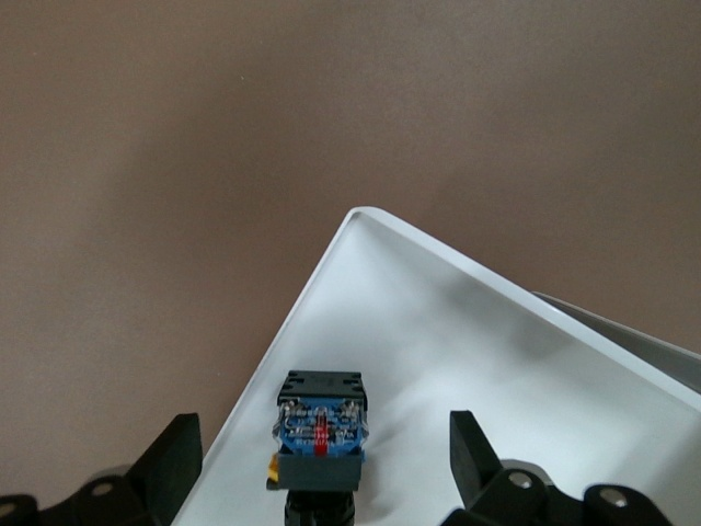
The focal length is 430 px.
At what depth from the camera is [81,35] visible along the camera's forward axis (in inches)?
12.11

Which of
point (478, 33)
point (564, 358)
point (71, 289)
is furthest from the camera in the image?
point (71, 289)

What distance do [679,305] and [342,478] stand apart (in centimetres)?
32.1

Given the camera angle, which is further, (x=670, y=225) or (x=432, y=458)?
(x=670, y=225)

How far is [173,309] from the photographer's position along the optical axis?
33.5 cm

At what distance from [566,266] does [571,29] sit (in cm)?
17.6

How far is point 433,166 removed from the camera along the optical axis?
321mm

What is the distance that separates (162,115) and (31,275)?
0.543 ft

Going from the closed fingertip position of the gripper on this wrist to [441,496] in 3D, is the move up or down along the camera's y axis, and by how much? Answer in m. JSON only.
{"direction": "down", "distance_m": 0.050}

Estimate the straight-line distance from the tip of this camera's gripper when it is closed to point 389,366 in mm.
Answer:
41

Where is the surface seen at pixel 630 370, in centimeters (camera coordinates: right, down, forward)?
(10.7, 4.1, 16.2)

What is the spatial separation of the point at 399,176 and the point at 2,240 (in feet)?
1.027

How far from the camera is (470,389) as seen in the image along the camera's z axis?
0.627 feet

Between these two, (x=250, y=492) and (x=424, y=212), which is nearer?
(x=250, y=492)

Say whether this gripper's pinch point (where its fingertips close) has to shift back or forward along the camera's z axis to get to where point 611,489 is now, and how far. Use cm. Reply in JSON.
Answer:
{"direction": "back", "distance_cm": 6.7}

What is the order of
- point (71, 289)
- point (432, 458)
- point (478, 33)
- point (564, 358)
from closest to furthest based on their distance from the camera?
point (564, 358), point (432, 458), point (478, 33), point (71, 289)

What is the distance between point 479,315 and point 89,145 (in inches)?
12.23

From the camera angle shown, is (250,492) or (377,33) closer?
(250,492)

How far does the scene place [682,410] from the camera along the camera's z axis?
0.169 metres

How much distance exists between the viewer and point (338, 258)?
0.184 meters

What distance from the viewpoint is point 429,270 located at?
6.74 inches

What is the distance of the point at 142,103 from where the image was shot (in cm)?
31.4

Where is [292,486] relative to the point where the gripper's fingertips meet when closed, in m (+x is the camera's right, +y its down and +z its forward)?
(-0.013, 0.026, 0.000)

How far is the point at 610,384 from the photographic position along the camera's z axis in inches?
6.83

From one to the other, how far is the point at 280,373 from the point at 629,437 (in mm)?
155

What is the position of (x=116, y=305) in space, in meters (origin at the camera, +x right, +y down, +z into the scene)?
(-0.188, 0.032, 0.335)

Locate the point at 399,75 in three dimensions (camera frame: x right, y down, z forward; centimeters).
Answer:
(3.4, -14.0, 31.2)
